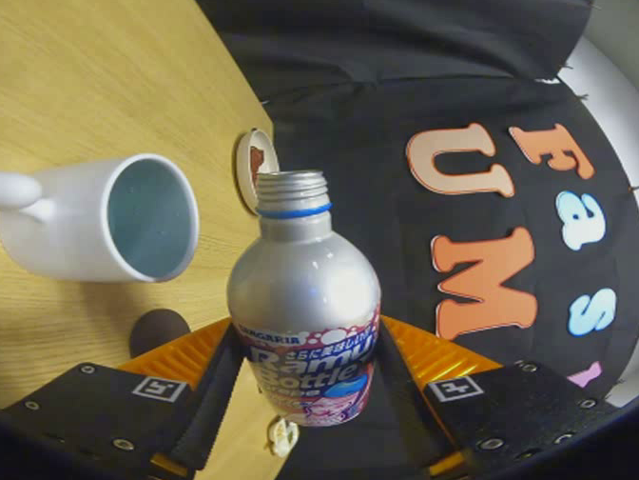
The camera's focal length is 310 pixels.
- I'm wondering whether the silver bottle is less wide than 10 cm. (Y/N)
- Y
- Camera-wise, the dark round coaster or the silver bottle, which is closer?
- Of the dark round coaster and the silver bottle, the camera is closer to the silver bottle.
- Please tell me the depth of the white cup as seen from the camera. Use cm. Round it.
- The white cup sits 9 cm from the camera.
